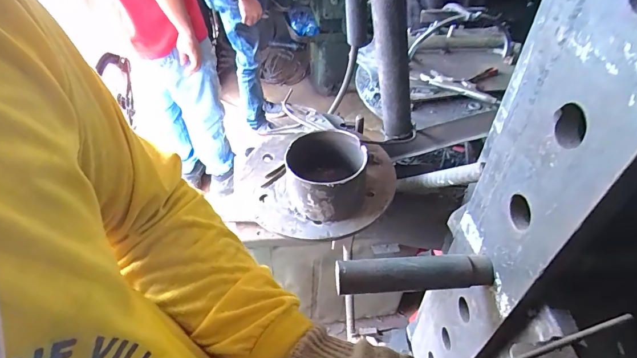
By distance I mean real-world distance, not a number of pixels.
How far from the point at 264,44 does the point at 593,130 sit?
2566 mm

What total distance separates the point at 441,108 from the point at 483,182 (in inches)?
17.31

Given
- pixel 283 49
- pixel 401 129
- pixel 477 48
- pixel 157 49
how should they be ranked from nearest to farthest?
pixel 401 129 → pixel 477 48 → pixel 157 49 → pixel 283 49

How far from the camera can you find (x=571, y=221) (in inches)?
10.30

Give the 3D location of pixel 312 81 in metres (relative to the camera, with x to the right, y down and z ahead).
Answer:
(-0.035, -0.598, 2.314)

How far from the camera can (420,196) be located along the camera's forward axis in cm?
63.9

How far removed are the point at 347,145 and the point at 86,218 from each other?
396mm

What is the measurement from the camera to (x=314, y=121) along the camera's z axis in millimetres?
623

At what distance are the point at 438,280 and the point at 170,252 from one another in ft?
0.842

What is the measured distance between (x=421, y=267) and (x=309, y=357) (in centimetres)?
15.5

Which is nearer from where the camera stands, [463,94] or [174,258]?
[174,258]

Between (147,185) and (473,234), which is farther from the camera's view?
(473,234)

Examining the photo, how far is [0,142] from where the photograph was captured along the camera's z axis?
0.489 feet

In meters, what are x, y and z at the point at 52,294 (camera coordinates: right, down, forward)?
(-0.108, 0.047, 0.153)

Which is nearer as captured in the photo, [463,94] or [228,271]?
[228,271]

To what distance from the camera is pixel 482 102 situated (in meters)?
0.794

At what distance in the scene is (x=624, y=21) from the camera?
21.6 cm

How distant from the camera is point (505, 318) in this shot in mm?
364

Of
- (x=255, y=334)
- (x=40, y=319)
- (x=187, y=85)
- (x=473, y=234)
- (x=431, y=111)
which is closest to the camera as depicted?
(x=40, y=319)

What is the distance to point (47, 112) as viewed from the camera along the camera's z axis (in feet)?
0.582

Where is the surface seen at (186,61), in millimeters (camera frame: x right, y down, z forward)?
(-416, -371, 1187)

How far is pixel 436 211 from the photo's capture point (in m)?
0.637

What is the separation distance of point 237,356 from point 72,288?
0.161 metres
